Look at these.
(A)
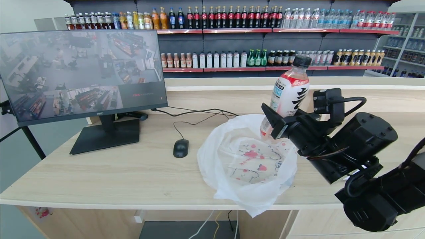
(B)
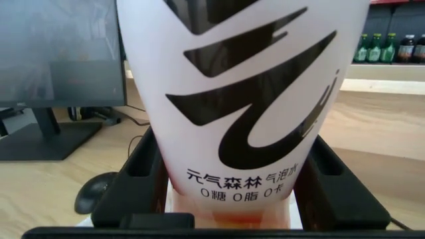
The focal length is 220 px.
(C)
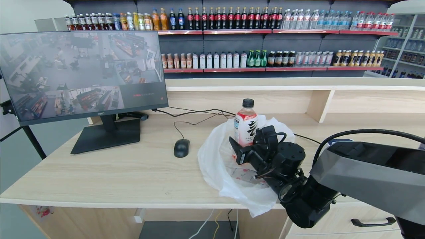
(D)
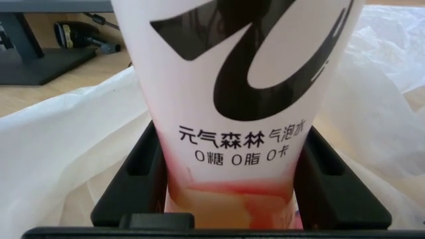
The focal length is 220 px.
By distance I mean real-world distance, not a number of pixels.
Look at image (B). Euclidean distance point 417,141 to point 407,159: 3.7 centimetres
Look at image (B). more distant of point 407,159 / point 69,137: point 69,137
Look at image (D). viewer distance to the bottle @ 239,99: 5.7 centimetres
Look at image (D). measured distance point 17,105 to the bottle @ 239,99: 36.7 centimetres
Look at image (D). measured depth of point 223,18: 4.7 centimetres
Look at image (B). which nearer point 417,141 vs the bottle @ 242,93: the bottle @ 242,93
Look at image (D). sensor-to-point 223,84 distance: 5.5 centimetres
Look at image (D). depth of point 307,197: 8.4 centimetres
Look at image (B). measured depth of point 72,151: 48.7 centimetres
